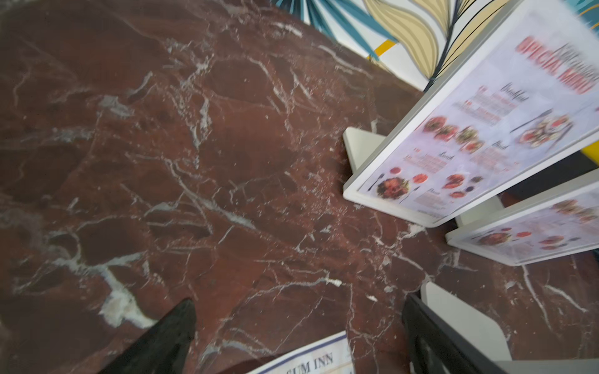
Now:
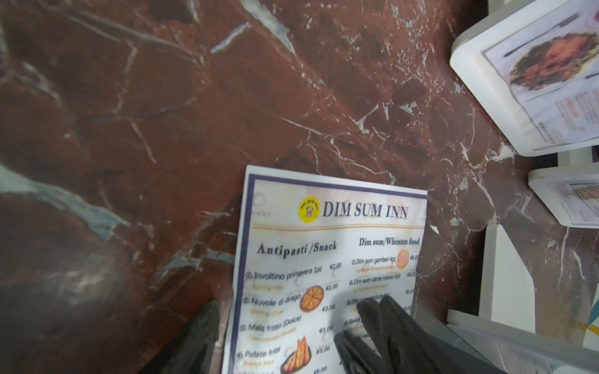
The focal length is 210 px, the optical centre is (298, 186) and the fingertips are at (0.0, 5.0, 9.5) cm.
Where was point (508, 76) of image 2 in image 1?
[378, 196]
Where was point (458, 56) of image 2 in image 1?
[347, 195]
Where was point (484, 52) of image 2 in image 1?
[358, 190]
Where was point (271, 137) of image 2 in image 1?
[249, 271]
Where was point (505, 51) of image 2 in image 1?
[367, 188]
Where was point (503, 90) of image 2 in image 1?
[383, 201]
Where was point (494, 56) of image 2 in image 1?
[363, 191]
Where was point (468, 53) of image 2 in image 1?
[350, 192]
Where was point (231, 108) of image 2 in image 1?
[228, 264]
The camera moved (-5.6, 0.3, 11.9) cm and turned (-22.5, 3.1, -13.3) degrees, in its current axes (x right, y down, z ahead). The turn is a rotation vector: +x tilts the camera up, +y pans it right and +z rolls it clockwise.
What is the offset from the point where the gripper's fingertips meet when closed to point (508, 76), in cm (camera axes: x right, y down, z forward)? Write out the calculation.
In image 1: (378, 196)
Lens distortion: small
Without the rotation = (378, 196) rotated by (22.5, -3.1, 13.3) degrees = (374, 130)
Disparity in x = 374 - 508 = -134 px
Pixels from centre = 374 - 298 = 76 px
Depth = (focal length * move right - pixels from centre * move ahead) / disparity = (210 * (-5.6) - 76 * 11.9) / (-134) = (-1176 - 904.4) / (-134) = -2080.4 / (-134) = 15.5 cm
Right of the camera: about 15.5 cm
Down from the camera: about -7.6 cm
From the fingertips = (right, down, depth) - fingertips = (15.5, -7.6, 15.5) - (0.0, 5.0, 9.5) = (15.5, -12.6, 6.0) cm
Between the fingers? no
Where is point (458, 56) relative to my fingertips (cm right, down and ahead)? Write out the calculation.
In image 1: (347, 195)
Lens distortion: small
Without the rotation = (347, 195) rotated by (22.5, -3.1, 13.3) degrees = (344, 121)
Disparity in x = 344 - 458 = -114 px
Pixels from centre = 344 - 298 = 46 px
Depth = (focal length * move right - pixels from centre * move ahead) / disparity = (210 * (-5.6) - 46 * 11.9) / (-114) = (-1176 - 547.4) / (-114) = -1723.4 / (-114) = 15.1 cm
Right of the camera: about 11.5 cm
Down from the camera: about -8.7 cm
From the fingertips = (right, down, depth) - fingertips = (11.5, -8.7, 15.1) - (0.0, 5.0, 9.5) = (11.5, -13.7, 5.6) cm
Between the fingers? no
